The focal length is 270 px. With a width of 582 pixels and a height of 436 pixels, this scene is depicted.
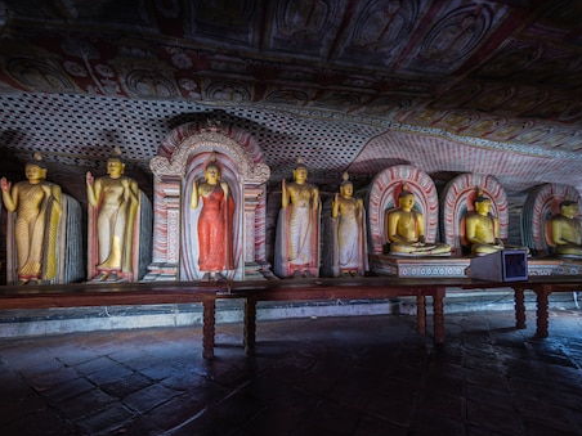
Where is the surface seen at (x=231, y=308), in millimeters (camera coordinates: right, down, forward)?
(-905, 1336, 3941)

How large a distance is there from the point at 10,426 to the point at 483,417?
3.03 meters

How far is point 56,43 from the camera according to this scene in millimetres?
3019

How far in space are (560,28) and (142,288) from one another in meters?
5.22

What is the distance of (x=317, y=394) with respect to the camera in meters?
2.07

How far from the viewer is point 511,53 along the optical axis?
3606 mm

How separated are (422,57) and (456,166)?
419 centimetres

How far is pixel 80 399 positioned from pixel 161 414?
711 millimetres

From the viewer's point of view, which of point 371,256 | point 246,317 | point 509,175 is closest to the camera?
point 246,317

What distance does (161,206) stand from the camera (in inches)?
175

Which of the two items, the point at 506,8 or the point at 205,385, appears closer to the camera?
the point at 205,385

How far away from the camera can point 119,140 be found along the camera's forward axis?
4.88m

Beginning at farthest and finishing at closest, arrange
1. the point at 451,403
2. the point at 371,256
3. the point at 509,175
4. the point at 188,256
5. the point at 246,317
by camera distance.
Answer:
1. the point at 509,175
2. the point at 371,256
3. the point at 188,256
4. the point at 246,317
5. the point at 451,403

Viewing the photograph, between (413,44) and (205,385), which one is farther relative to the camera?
(413,44)

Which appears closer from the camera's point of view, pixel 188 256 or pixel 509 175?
pixel 188 256

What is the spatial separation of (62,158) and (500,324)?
7919mm

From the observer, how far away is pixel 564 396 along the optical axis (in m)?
2.17

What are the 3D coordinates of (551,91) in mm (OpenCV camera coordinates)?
(3968, -1922, 4495)

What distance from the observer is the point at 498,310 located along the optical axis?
5173 mm

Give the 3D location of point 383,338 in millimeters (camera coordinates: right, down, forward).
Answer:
(1103, 1490, 3373)

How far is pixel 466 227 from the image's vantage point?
6.40 meters

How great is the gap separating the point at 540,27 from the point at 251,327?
451 centimetres

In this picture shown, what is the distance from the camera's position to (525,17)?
3047 millimetres
